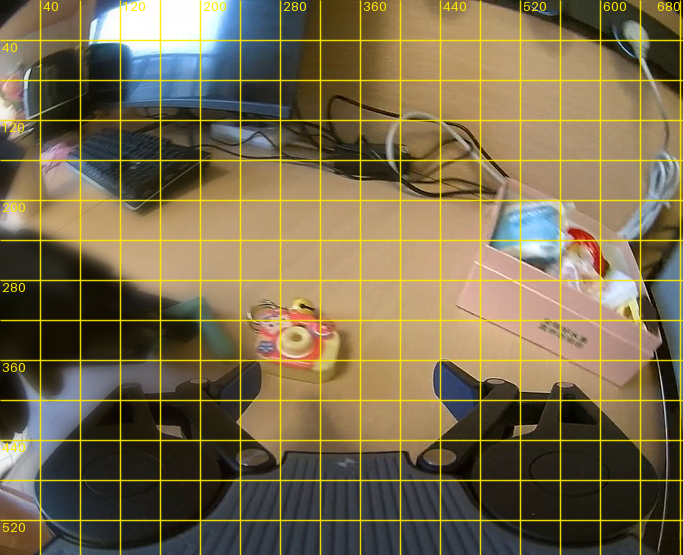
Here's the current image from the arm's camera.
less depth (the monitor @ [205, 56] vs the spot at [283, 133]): the monitor @ [205, 56]
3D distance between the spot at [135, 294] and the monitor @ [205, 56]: 412 millimetres
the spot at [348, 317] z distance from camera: 257 millimetres
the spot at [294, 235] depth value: 328 millimetres
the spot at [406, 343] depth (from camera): 246 millimetres
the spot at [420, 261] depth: 321 millimetres
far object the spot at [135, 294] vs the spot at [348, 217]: the spot at [348, 217]
